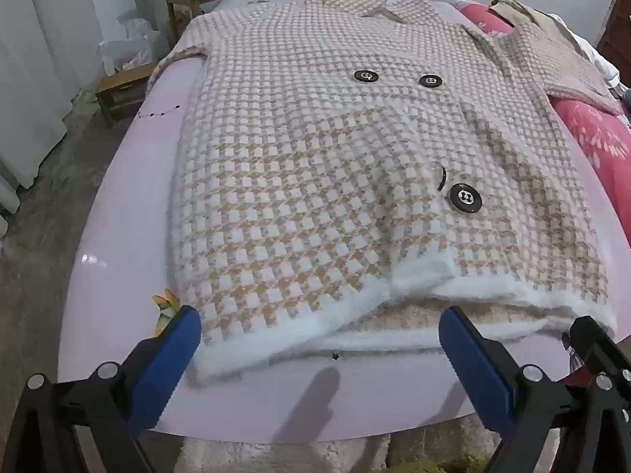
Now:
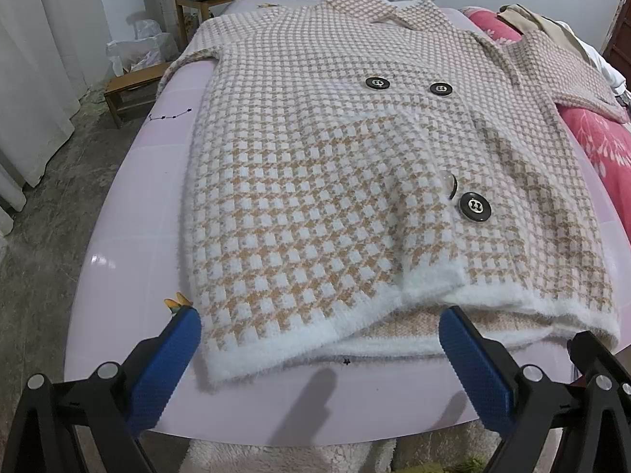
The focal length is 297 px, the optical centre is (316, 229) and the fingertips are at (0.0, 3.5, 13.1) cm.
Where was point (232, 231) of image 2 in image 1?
[217, 226]
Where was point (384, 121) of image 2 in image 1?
[372, 113]
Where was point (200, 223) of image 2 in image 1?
[186, 218]
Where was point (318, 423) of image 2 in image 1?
[312, 420]
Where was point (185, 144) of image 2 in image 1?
[173, 141]
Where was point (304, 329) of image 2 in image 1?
[291, 324]
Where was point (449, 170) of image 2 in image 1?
[439, 161]
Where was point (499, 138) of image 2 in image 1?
[490, 129]
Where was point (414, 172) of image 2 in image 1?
[402, 163]
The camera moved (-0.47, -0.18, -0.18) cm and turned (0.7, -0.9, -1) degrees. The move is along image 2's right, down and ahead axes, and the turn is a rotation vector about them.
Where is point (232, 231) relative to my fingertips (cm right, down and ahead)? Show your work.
Same point in image 1: (217, 226)
Lens distortion: small
Corrected for the turn = (217, 226) rotated by (-0.7, 0.9, 1) degrees = (222, 228)
Shift in x = 222 - 232 = -10 px
Pixels from centre = 222 - 316 = -94 px
Depth = (focal length × move right - pixels from centre × move ahead) / shift = (297 × (-0.47) - (-94) × (-0.18)) / (-10) = (-139.59 - 16.92) / (-10) = -156.51 / (-10) = 15.7 cm
Right of the camera ≈ -4.6 cm
Down from the camera ≈ 0.1 cm
Offset = (right, down, depth) - fingertips = (-4.6, 0.1, 15.7) - (0.0, 3.5, 13.1) = (-4.6, -3.4, 2.6) cm
Is that point where the fingertips would close? no
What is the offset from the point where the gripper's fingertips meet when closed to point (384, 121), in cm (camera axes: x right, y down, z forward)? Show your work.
Same point in image 1: (372, 113)
Lens distortion: small
Corrected for the turn = (372, 113) rotated by (-0.7, 0.9, 1) degrees = (379, 118)
Shift in x = 379 - 384 = -5 px, too small to triangulate
Estimated depth ≈ 20.6 cm
Right of the camera ≈ 5.0 cm
Down from the camera ≈ -8.0 cm
Offset = (right, down, depth) - fingertips = (5.0, -8.0, 20.6) - (0.0, 3.5, 13.1) = (5.0, -11.5, 7.5) cm
Is that point where the fingertips would close? no
